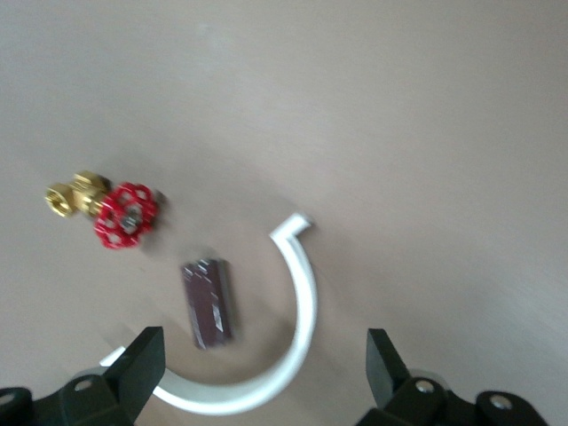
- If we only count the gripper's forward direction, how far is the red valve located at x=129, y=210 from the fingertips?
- 9 centimeters
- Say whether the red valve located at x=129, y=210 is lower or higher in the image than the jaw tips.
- higher
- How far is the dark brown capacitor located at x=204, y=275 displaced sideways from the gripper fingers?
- left: 5 centimeters
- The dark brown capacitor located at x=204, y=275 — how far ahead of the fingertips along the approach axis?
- 8 centimeters
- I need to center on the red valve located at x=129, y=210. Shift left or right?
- left
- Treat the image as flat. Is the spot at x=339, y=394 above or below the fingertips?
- below
